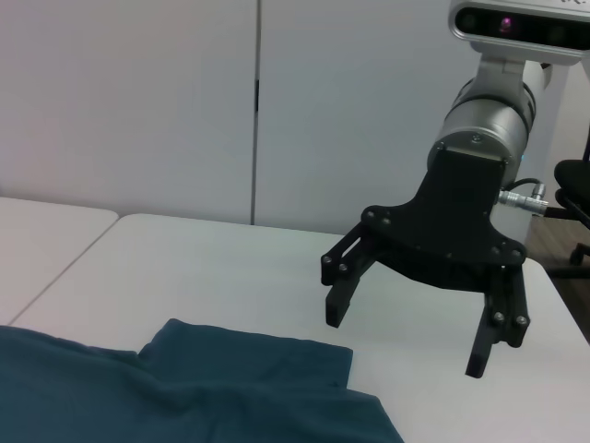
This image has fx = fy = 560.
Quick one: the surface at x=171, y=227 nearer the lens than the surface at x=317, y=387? no
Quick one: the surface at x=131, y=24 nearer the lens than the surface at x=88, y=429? no
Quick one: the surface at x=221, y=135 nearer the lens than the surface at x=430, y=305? no
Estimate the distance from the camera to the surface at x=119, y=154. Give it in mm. 821 millimetres
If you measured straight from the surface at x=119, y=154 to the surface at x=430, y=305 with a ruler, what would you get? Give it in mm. 485 millimetres
